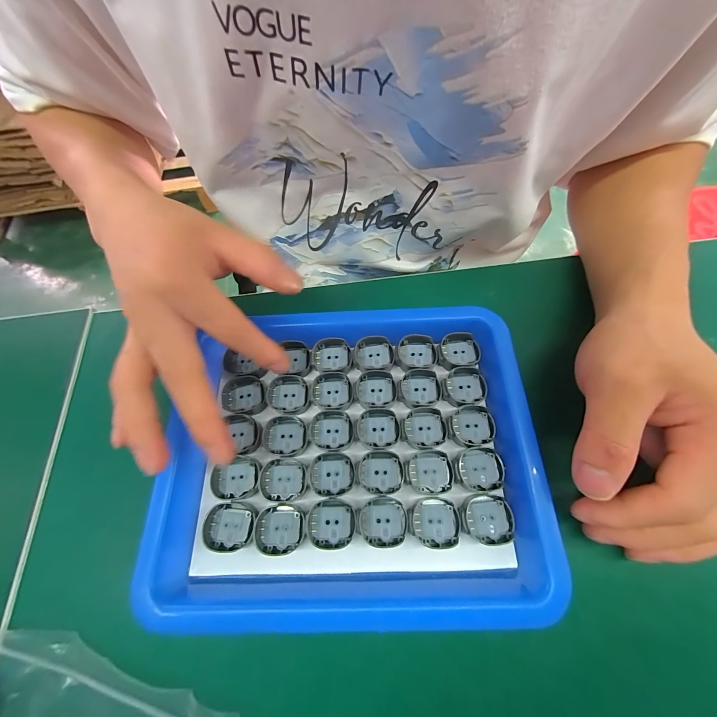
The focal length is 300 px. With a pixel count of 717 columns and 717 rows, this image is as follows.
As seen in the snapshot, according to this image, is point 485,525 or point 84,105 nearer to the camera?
point 485,525

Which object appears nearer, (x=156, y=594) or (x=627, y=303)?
(x=156, y=594)

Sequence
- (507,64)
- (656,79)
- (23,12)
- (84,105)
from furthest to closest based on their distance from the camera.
(84,105) > (23,12) > (656,79) > (507,64)

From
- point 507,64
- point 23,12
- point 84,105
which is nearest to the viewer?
point 507,64

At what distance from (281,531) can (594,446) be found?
16.9 centimetres

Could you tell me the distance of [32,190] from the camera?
3.922ft

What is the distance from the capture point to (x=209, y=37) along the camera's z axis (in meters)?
0.148

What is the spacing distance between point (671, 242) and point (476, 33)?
16.9 cm

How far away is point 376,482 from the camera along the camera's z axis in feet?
0.596

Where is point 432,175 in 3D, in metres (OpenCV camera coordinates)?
(0.048, -0.120, 0.198)

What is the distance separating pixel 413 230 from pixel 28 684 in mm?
357

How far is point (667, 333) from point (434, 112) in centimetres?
16.5

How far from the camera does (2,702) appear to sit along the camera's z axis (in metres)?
0.157

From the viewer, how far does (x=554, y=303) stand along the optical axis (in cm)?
23.7

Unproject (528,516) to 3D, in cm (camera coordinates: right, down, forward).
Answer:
(9.1, 8.4, 16.2)

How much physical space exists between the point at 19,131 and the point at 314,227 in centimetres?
171.2

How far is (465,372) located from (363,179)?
15.3 cm

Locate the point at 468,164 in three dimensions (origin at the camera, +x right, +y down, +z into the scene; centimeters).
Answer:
(6.7, -11.8, 18.4)

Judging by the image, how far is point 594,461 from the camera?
143mm

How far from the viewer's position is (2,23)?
7.73 inches

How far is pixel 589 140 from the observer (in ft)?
0.641

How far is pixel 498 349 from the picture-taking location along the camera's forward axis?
0.195 m
